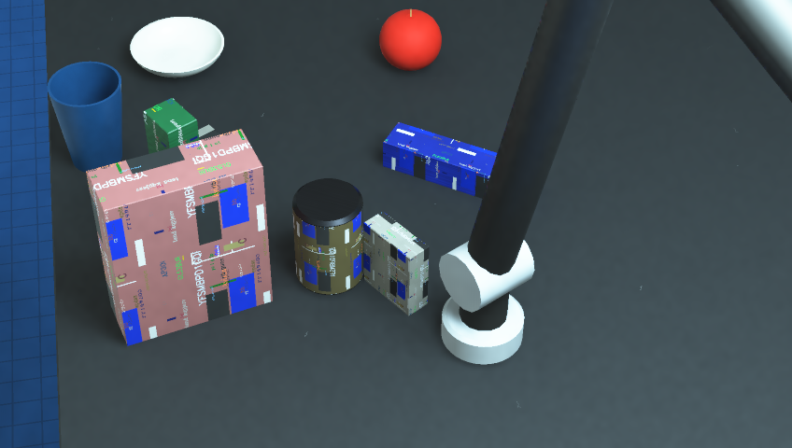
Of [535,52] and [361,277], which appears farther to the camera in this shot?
[361,277]

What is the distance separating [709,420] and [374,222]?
39.7 cm

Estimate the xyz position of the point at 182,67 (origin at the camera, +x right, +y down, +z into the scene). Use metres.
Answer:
(-0.271, -0.199, 1.858)

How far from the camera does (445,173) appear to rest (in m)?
1.691

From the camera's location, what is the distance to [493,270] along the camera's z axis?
1.427 m

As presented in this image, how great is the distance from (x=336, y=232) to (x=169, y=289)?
0.181 meters

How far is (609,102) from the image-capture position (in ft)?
5.976

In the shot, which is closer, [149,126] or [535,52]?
[535,52]

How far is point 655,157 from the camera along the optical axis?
174.7cm

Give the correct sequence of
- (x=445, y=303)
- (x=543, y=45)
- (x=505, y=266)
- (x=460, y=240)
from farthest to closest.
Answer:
(x=460, y=240) > (x=445, y=303) > (x=505, y=266) > (x=543, y=45)

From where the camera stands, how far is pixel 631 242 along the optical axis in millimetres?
1642

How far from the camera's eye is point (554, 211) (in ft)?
5.503

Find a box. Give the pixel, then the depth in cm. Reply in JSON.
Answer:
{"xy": [183, 235], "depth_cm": 145.4}

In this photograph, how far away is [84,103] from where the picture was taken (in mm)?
1720

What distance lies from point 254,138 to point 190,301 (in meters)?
0.311

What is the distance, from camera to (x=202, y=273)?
1499mm

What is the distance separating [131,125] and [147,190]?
391mm

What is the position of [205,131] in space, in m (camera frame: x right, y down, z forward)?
(-0.225, -0.110, 1.729)
